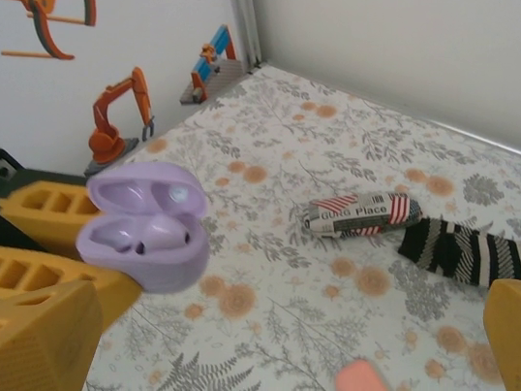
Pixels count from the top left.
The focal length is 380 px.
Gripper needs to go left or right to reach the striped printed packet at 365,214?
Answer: right
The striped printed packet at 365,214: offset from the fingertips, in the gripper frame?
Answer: right by 0.101 m / down by 0.222 m / forward by 0.363 m
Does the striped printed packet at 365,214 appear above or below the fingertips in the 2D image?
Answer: above
